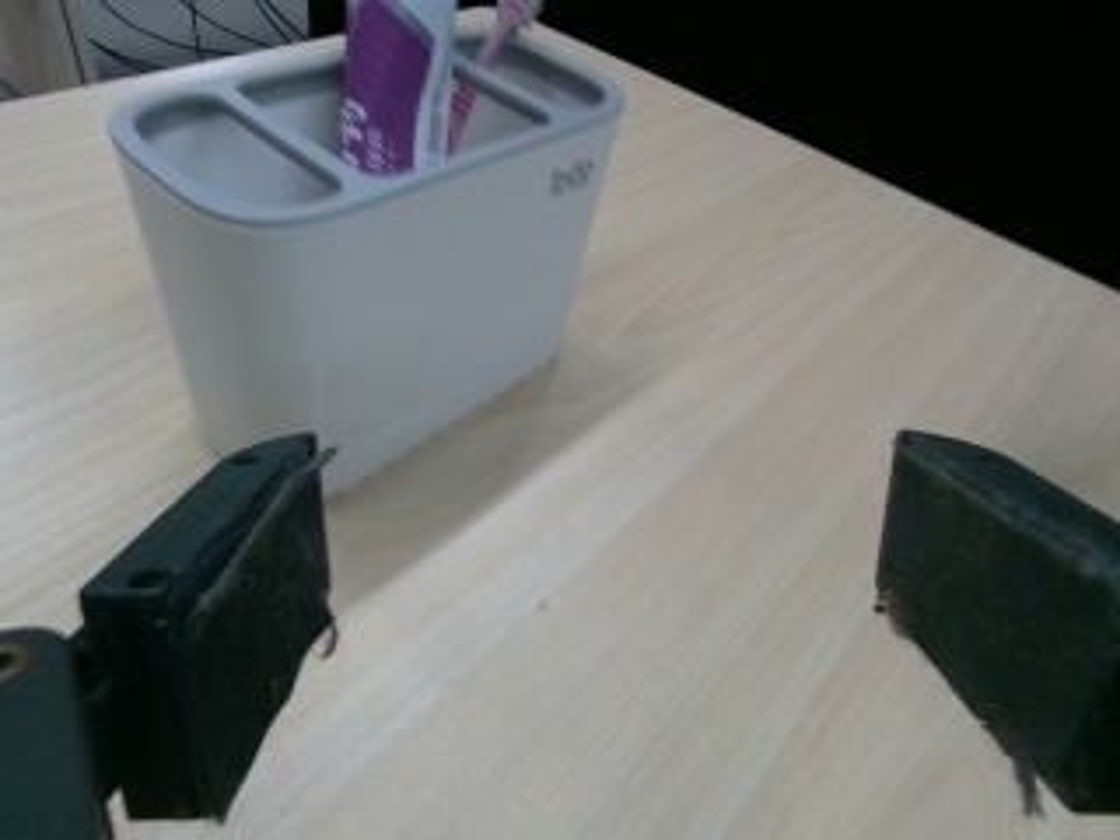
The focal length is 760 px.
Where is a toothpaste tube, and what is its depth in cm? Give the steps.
Location: (418, 47)
Edges: (343, 82), (451, 90)
Size in pixels = sqrt((451 - 343)**2 + (90 - 82)**2) = 108 px
Actual size ~ 3.4 cm
Distance = focal length * actual size / size in pixels = 760 * 3.4 / 108 = 23.9 cm
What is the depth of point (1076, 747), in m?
0.07
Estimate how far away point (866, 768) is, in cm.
22.1
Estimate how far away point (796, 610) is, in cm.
25.7
